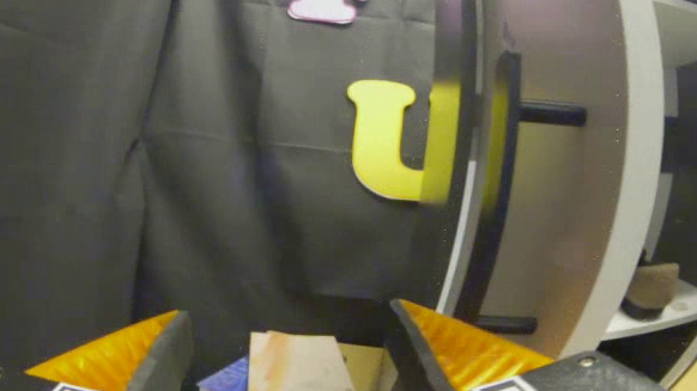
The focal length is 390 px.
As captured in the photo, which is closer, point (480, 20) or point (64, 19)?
point (480, 20)

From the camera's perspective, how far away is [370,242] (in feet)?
3.170

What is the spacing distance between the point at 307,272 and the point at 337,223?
165mm

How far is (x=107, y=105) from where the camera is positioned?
2.336 ft

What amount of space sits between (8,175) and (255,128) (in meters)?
0.589

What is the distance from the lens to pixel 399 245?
970mm

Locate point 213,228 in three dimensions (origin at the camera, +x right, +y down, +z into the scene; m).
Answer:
(-0.331, 0.104, 0.917)

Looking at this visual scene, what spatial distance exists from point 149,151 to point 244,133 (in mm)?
254

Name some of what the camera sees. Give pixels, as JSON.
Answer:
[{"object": "grey shoe cabinet", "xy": [695, 28]}, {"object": "black handle", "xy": [504, 166]}]

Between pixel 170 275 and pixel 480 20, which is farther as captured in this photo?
pixel 170 275

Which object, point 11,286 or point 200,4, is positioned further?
point 200,4

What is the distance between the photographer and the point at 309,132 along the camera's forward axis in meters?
0.931

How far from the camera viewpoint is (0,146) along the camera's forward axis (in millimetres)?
455

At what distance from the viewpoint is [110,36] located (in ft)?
2.171

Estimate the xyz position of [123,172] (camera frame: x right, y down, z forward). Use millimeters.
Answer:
(-539, -44, 813)

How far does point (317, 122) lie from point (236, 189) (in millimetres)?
278

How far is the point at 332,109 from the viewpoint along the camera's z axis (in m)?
0.938

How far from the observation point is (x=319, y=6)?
3.045 feet
